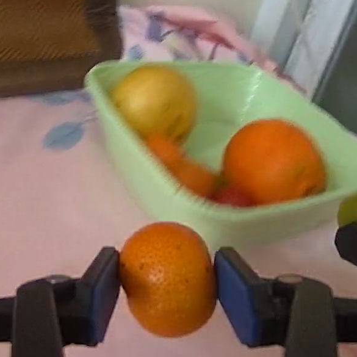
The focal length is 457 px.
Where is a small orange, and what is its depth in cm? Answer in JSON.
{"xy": [168, 279], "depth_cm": 13.3}
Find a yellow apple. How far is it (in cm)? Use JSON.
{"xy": [156, 102], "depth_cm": 29.7}
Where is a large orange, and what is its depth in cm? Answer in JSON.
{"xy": [273, 161], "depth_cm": 26.0}
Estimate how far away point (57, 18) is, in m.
0.44
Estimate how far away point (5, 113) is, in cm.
33.9
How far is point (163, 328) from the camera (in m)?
0.13
